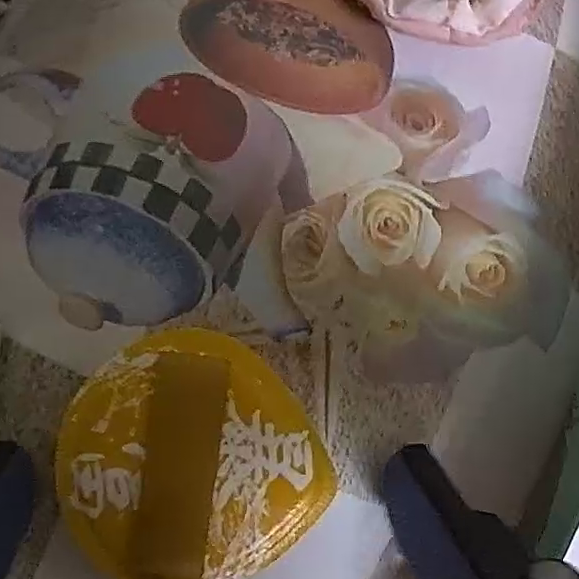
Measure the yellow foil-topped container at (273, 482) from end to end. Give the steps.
Physical span ≈ 4.8 cm
Opposite edges: (104, 365), (263, 567)
Span in pixels = √((263 − 104)² + (567 − 365)²) = 257 px
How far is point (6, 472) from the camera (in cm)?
10.2
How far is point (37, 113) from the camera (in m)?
0.14
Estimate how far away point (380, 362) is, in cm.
12.3
